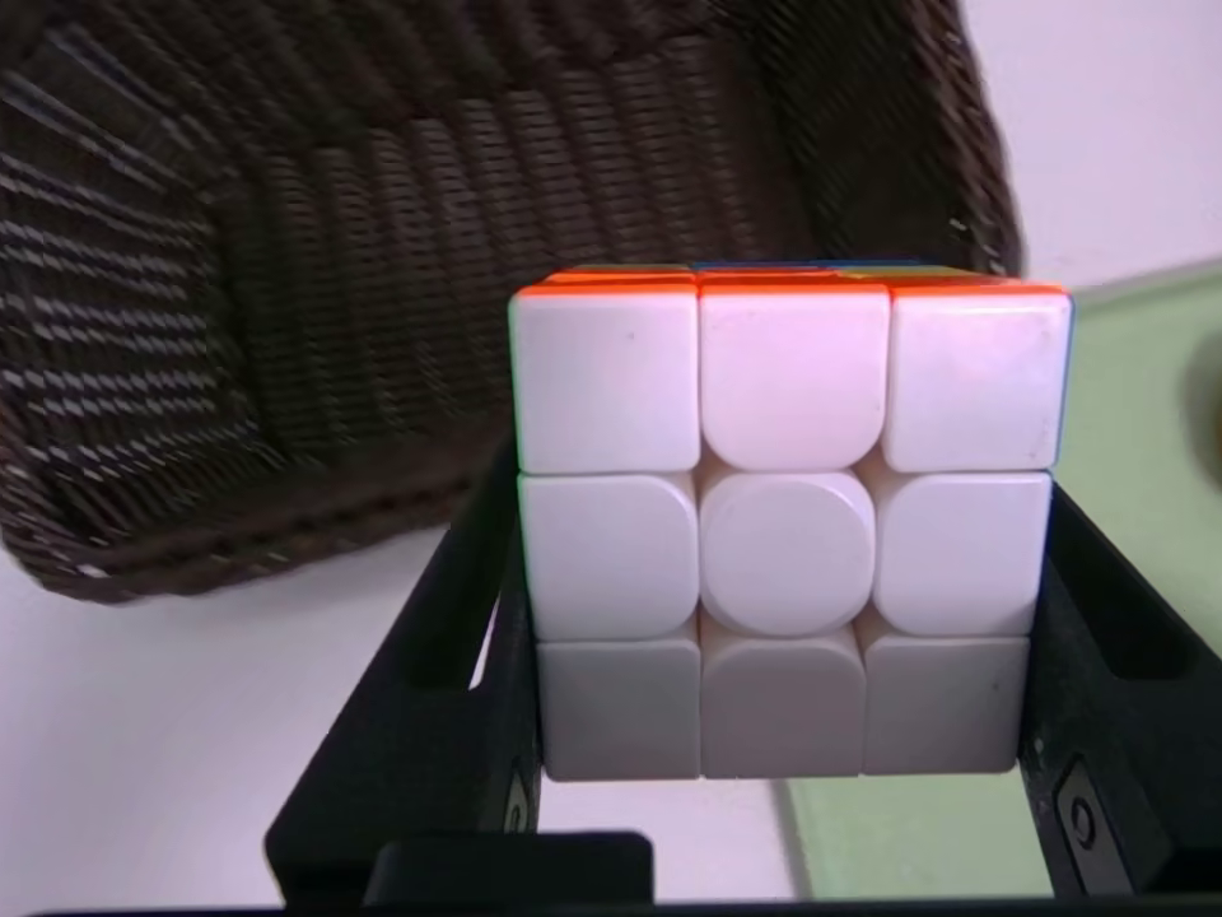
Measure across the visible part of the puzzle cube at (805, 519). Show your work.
True size ≈ 6.1 cm
Edge pixels: (522, 523), (1046, 517)
Size in the image = √((1046 - 522)² + (523 - 517)²) = 524 px
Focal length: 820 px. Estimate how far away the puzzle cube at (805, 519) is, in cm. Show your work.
Distance = focal length × true size / size in the image = 820 × 6.1 / 524 = 9.5 cm
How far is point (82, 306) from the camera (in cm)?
26.1
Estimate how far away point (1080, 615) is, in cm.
10.0
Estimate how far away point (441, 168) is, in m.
0.33
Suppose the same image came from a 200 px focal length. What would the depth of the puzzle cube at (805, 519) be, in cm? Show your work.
Distance = focal length × true size / size in the image = 200 × 6.1 / 524 = 2.3 cm
